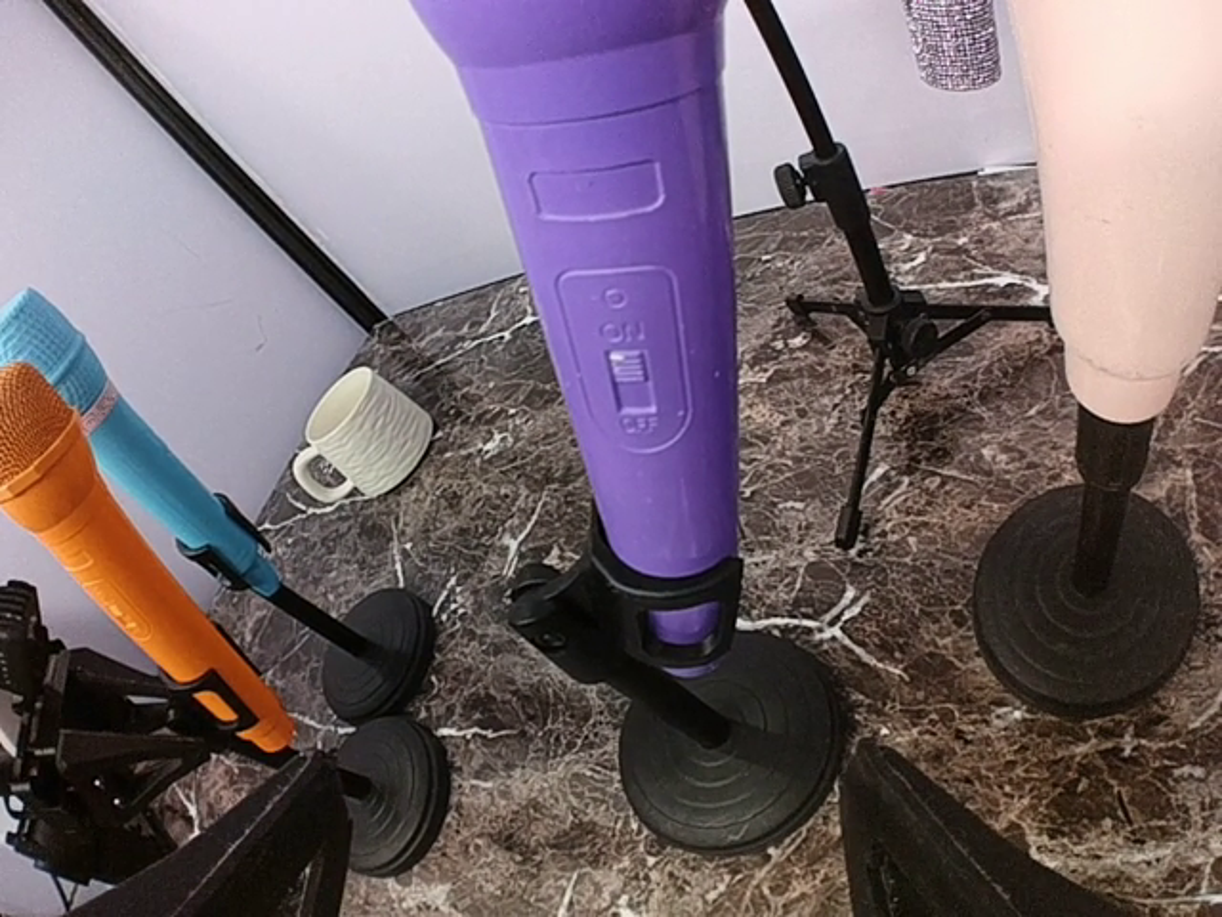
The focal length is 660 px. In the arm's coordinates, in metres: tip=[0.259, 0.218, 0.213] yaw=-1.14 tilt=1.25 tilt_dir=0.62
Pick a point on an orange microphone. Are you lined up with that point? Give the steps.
Orange microphone: at (52, 491)
Going straight down, the gripper lands at: (844, 873)
Gap right in the image ≈ -0.173 m
Gap up in the image ≈ 0.082 m
Image right, in the arm's axes = (cos(yaw), sin(yaw)) = (cos(-1.14), sin(-1.14)) = (0.418, -0.909)
Image up, in the arm's axes = (-sin(yaw), cos(yaw)) = (0.909, 0.418)
Move = gap right × image right + gap up × image up = -0.173 × (0.418, -0.909) + 0.082 × (0.909, 0.418) = (0.002, 0.192) m
New position = tip + move = (0.259, 0.218) + (0.002, 0.192) = (0.261, 0.410) m
Distance to move = √(0.002² + 0.192²) = 0.192 m
Lined up (within 0.02 m)? 0.192 ≥ 0.02, so no
